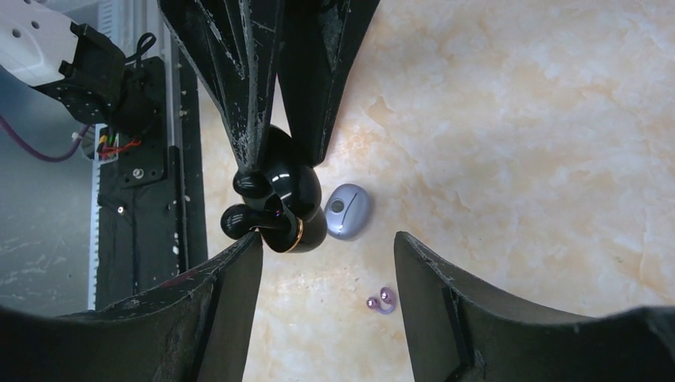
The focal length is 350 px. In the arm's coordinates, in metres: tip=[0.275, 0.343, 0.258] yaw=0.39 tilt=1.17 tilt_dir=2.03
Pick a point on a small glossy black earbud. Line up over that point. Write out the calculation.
Small glossy black earbud: at (242, 219)
Going straight down, the gripper lands at: (368, 276)
Error right in the picture ≈ -0.033 m
Error up in the picture ≈ 0.007 m
Picture right, in the arm's axes = (cos(yaw), sin(yaw)) = (cos(0.39), sin(0.39)) = (0.925, 0.380)
Picture up, in the arm's axes = (-sin(yaw), cos(yaw)) = (-0.380, 0.925)
Move = error right × picture right + error up × picture up = -0.033 × (0.925, 0.380) + 0.007 × (-0.380, 0.925) = (-0.033, -0.006) m
New position = tip + move = (0.275, 0.343) + (-0.033, -0.006) = (0.242, 0.337) m
Distance to move = √((-0.033)² + (-0.006)²) = 0.034 m
Lined up before the move (within 0.02 m)? 0.034 ≥ 0.02, so no
